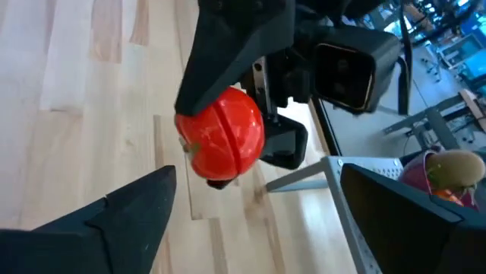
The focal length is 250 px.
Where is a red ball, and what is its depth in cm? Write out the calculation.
Location: (222, 133)
Edge pixels: (189, 154), (261, 117)
Size in the image = sqrt((261 - 189)^2 + (154 - 117)^2) = 81 px
Physical size: about 4.4 cm
Distance from the camera = focal length * physical size / size in the image = 250 * 4.4 / 81 = 13.6 cm
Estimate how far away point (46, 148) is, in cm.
27.2
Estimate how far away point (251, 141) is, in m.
0.135
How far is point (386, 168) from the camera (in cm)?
40.8
